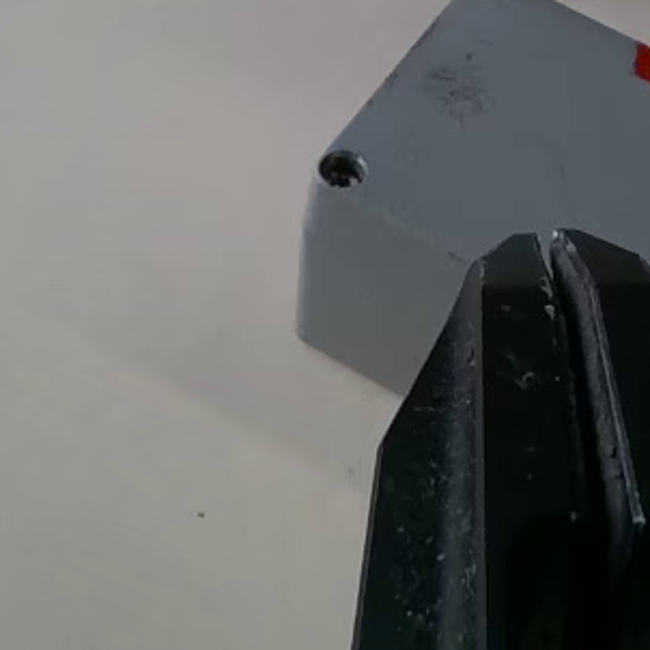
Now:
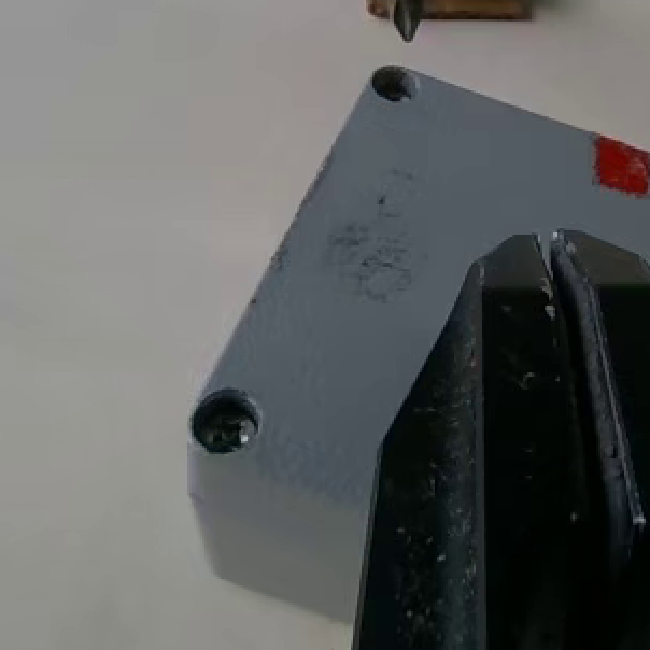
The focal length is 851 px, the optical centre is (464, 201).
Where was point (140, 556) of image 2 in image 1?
[248, 318]
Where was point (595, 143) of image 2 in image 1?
[636, 48]
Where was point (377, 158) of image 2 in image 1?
[468, 28]
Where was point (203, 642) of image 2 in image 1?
[288, 383]
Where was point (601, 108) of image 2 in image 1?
out of view
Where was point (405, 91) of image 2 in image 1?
out of view
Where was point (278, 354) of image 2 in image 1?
[384, 139]
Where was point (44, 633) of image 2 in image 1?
[174, 356]
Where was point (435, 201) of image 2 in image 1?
[508, 63]
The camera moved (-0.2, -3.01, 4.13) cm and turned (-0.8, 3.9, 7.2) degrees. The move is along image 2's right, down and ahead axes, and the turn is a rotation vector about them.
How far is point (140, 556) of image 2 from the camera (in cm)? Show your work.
Match in image 1: (248, 318)
Lens distortion: small
With the camera's turn undone = (248, 318) rotated by (0.8, -3.9, -7.2) degrees = (202, 338)
Shift in y = 338 - 556 = -218 px
Pixels from centre = 338 - 201 = 137 px
Depth = (focal length * move down - pixels from centre * move ahead) / shift = (851 * (-3.01) - 137 * 4.13) / (-218) = (-2561.51 - 565.81) / (-218) = -3127.32 / (-218) = 14.3 cm
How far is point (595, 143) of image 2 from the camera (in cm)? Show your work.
Match in image 1: (636, 48)
Lens distortion: small
With the camera's turn undone = (636, 48) rotated by (0.8, -3.9, -7.2) degrees = (556, 21)
Shift in y = 21 - 143 = -122 px
Pixels from centre = 21 - 201 = -180 px
Depth = (focal length * move down - pixels from centre * move ahead) / shift = (851 * (-3.01) - (-180) * 4.13) / (-122) = (-2561.51 - (-743.4)) / (-122) = -1818.11 / (-122) = 14.9 cm
